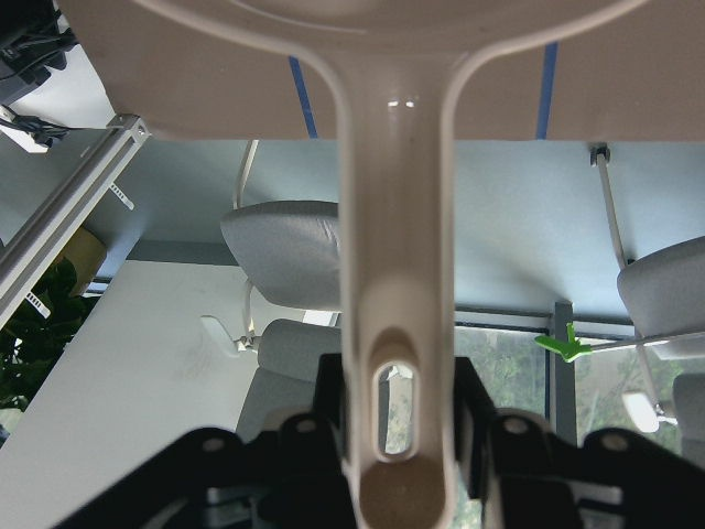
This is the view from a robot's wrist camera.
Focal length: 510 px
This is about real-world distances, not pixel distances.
The direct distance between pixel <75, 449> and pixel <451, 400> works out to 165.6 centimetres.
Comparing how far pixel <479, 58> and pixel <192, 71> are from the camera, the nearer is pixel <479, 58>.
The estimated depth of pixel <529, 96> from the camera is 46.2 centimetres.
Of pixel <451, 400> and pixel <47, 240>, nearest the camera position is pixel <451, 400>.
distance from pixel <449, 449> to pixel <47, 240> is roughly 48.8 centimetres
In this image, the depth of pixel <449, 449> is roughly 13.7 centimetres.
